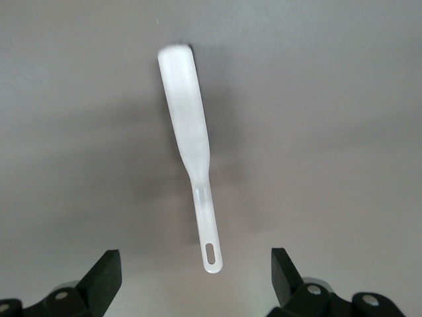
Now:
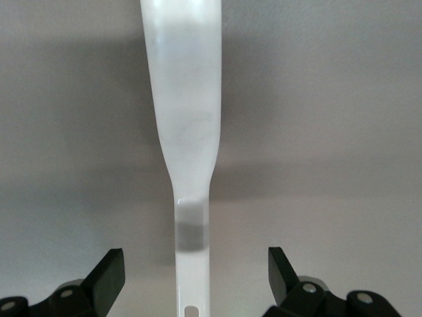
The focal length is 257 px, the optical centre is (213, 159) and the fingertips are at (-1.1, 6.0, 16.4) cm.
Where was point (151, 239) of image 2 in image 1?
[181, 225]
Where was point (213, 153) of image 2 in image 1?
[207, 156]
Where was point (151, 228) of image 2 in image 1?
[180, 217]
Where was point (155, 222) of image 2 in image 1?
[182, 212]
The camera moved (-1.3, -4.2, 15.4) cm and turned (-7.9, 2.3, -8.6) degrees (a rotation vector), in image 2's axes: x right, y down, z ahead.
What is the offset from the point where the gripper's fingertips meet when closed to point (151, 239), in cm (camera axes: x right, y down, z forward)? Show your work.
Match in image 1: (181, 225)
Lens distortion: small
Without the rotation = (181, 225) rotated by (7.9, -2.3, 8.6) degrees = (165, 183)
Parallax in y = 183 - 239 = -56 px
Pixels from centre = 183 - 159 = 24 px
Depth = (focal length * move down - pixels from centre * move ahead) / parallax = (257 * (-4.2) - 24 * 15.4) / (-56) = (-1079.4 - 369.6) / (-56) = -1449 / (-56) = 25.9 cm
Right of the camera = (x - centre x) * depth / focal length = (151 - 213) * 25.9 / 257 = -6.2 cm
Down from the camera = (y - centre y) * depth / focal length = (239 - 159) * 25.9 / 257 = 8.1 cm
From the fingertips = (right, down, depth) - fingertips = (-6.2, 8.1, 25.9) - (-1.1, 6.0, 16.4) = (-5.1, 2.1, 9.5) cm
Between the fingers? no
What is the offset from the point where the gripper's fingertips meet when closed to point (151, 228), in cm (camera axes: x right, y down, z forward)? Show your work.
Match in image 1: (180, 217)
Lens distortion: small
Without the rotation = (180, 217) rotated by (7.9, -2.3, 8.6) degrees = (165, 175)
Parallax in y = 175 - 228 = -53 px
Pixels from centre = 175 - 159 = 16 px
Depth = (focal length * move down - pixels from centre * move ahead) / parallax = (257 * (-4.2) - 16 * 15.4) / (-53) = (-1079.4 - 246.4) / (-53) = -1325.8 / (-53) = 25.0 cm
Right of the camera = (x - centre x) * depth / focal length = (151 - 213) * 25.0 / 257 = -6.0 cm
Down from the camera = (y - centre y) * depth / focal length = (228 - 159) * 25.0 / 257 = 6.7 cm
From the fingertips = (right, down, depth) - fingertips = (-6.0, 6.7, 25.0) - (-1.1, 6.0, 16.4) = (-4.9, 0.7, 8.6) cm
Between the fingers? no
